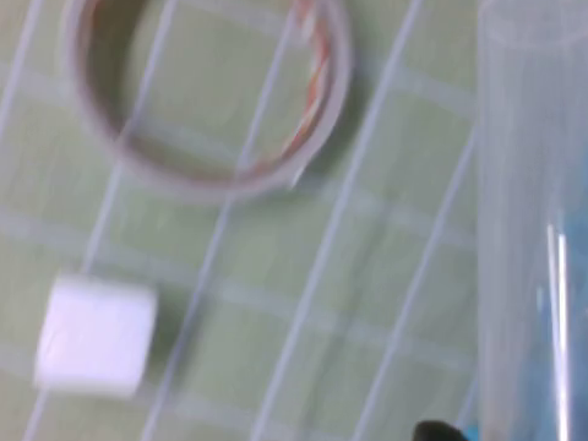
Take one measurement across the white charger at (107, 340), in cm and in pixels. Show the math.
Actual span ≈ 3.6 cm
Edge pixels: (44, 328), (148, 348)
Span in the image = sqrt((148 - 44)^2 + (348 - 328)^2) = 106 px
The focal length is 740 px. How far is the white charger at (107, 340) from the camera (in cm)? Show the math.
Distance from the camera = focal length * actual span / span in the image = 740 * 3.6 / 106 = 25.1 cm
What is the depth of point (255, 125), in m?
0.283
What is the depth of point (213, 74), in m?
0.275
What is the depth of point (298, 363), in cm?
30.2
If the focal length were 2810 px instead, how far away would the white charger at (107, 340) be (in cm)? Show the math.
Distance from the camera = focal length * actual span / span in the image = 2810 * 3.6 / 106 = 95.4 cm
